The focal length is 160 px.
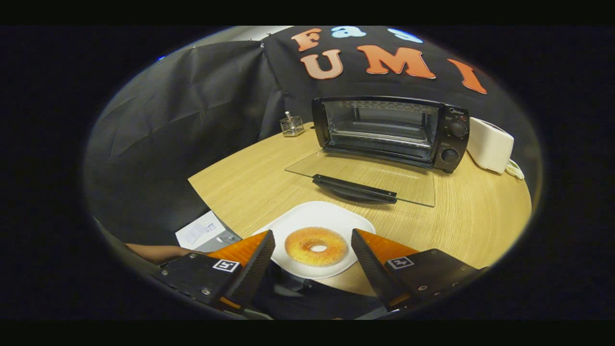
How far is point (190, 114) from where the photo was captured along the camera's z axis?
647 mm

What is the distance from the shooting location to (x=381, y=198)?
22.7cm

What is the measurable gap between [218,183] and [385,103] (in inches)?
21.07

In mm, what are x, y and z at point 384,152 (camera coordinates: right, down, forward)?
(188, -70, 367)

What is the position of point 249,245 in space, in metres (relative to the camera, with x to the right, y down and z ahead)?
(-0.053, 0.068, 0.110)

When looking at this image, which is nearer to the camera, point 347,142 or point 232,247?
point 232,247

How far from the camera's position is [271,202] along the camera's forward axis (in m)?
0.312

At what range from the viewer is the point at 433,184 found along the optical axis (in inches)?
10.34

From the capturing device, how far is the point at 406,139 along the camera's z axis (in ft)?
1.019

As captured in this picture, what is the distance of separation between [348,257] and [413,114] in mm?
535

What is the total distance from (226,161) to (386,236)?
0.661 metres

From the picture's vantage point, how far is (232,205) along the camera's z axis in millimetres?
312

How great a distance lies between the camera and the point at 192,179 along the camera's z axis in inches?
19.37

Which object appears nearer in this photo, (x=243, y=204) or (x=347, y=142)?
(x=243, y=204)

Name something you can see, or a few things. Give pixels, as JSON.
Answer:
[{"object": "golden ring-shaped doughnut", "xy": [315, 247]}]

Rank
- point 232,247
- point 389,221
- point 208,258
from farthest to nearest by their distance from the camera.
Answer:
point 389,221 → point 232,247 → point 208,258

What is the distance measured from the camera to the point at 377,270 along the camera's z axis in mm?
73
